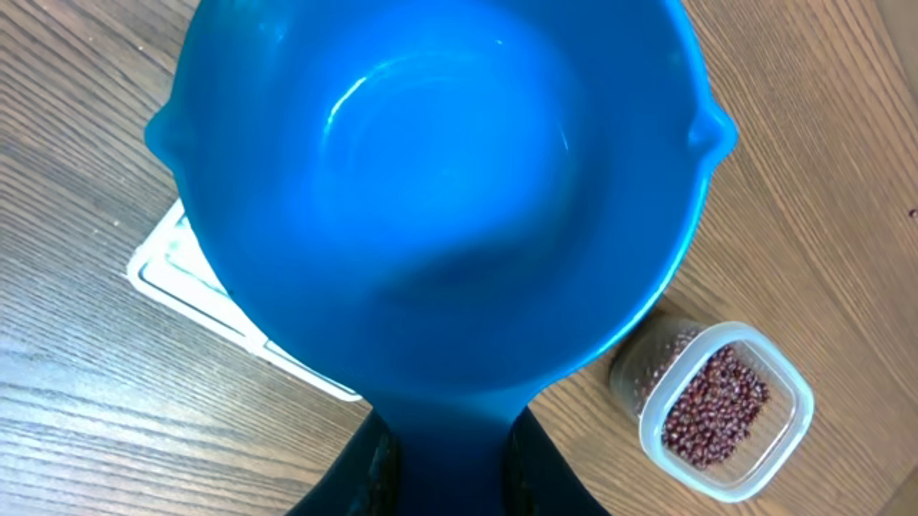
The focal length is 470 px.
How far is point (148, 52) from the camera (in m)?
0.223
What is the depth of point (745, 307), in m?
0.421
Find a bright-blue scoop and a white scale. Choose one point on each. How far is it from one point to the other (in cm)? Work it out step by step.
Bright-blue scoop: pixel (445, 156), depth ~ 12.1 cm
White scale: pixel (169, 274), depth ~ 23.9 cm
Offset in the image plane ~ 15.0 cm
Depth offset = 23.9 - 12.1 = 11.8 cm
Total distance = sqrt(offset in the image plane**2 + depth offset**2) = sqrt(15.0**2 + 11.8**2) = 19.1 cm
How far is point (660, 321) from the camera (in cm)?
37.0
